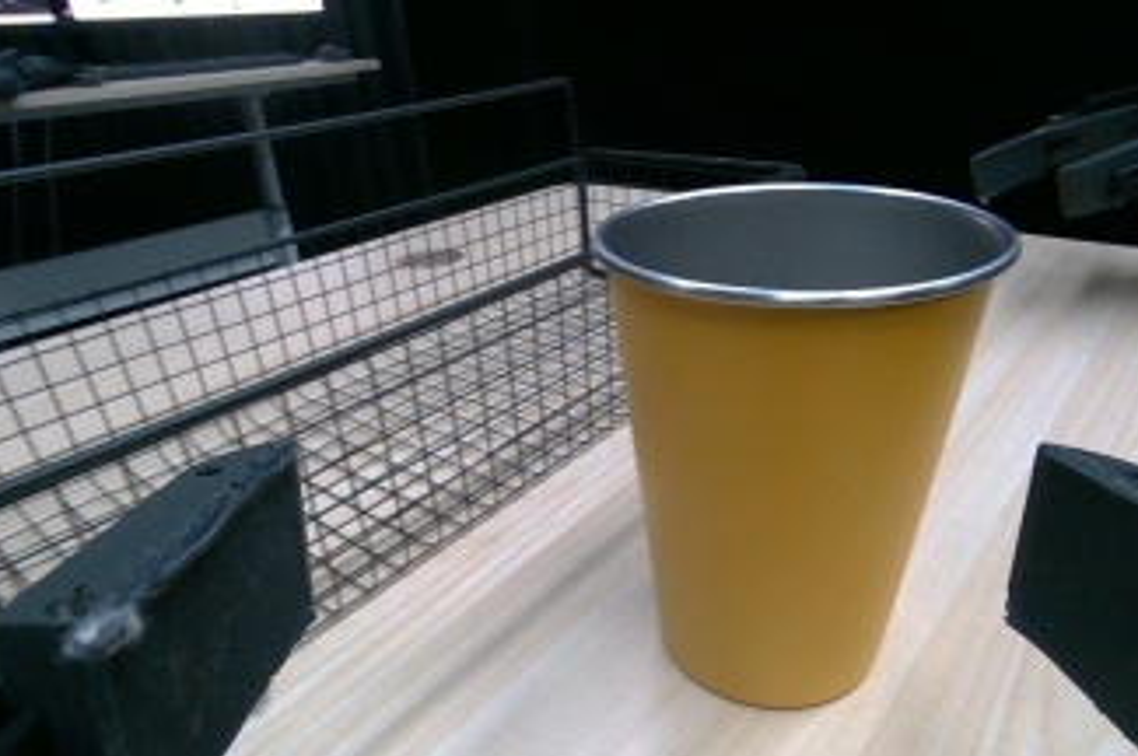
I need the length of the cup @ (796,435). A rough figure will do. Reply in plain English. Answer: 12 cm, roughly.
